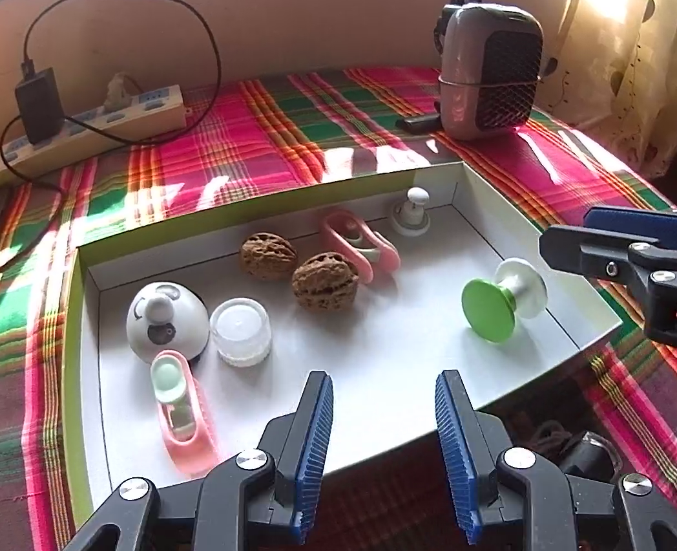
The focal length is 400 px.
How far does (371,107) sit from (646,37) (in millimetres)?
576

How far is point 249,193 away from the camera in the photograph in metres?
0.267

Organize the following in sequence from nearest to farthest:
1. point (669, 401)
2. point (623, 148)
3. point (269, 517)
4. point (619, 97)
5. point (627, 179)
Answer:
point (269, 517)
point (669, 401)
point (627, 179)
point (619, 97)
point (623, 148)

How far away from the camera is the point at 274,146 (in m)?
0.322

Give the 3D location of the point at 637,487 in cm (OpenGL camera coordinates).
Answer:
(5.8, -4.3, -5.4)

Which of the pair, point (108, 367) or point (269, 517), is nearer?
point (269, 517)

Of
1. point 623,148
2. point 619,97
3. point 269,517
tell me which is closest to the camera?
point 269,517

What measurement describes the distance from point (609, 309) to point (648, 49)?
0.684m

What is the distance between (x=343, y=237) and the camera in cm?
22.0

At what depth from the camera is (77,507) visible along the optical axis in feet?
0.304

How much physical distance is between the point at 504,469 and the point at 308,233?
185mm

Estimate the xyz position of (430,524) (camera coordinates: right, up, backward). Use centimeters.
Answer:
(3.3, -9.6, -12.8)

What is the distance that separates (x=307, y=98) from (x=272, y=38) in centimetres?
11.8

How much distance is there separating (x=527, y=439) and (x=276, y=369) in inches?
4.61

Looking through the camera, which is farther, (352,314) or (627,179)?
(627,179)

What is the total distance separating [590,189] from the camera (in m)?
0.307

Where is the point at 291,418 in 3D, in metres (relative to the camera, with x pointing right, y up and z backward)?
(-0.012, -0.035, -0.095)

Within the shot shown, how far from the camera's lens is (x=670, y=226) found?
12.6cm

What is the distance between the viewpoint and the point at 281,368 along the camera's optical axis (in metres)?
0.176

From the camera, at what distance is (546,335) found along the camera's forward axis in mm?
190

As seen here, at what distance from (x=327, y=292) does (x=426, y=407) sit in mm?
68

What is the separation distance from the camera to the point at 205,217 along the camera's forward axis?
0.202 metres
